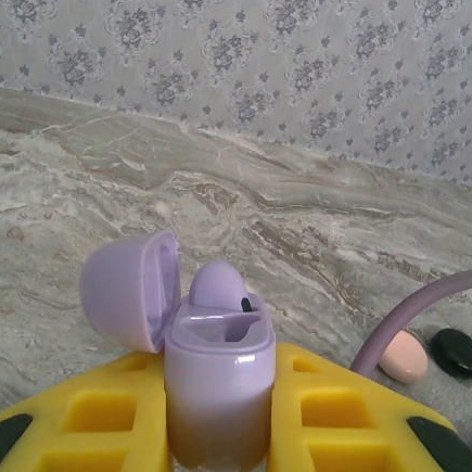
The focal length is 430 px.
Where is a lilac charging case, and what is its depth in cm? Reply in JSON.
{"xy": [217, 402], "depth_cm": 6.9}
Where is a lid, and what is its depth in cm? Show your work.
Position in the image: (125, 290)
Edge pixels: (128, 237), (132, 350)
Span in the image = √((132 - 128)² + (350 - 237)²) = 113 px
Real span ≈ 2.0 cm
Depth = focal length × real span / span in the image = 430 × 2.0 / 113 = 7.6 cm
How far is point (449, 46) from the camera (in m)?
0.56
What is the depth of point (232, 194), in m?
0.49
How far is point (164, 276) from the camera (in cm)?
8.9
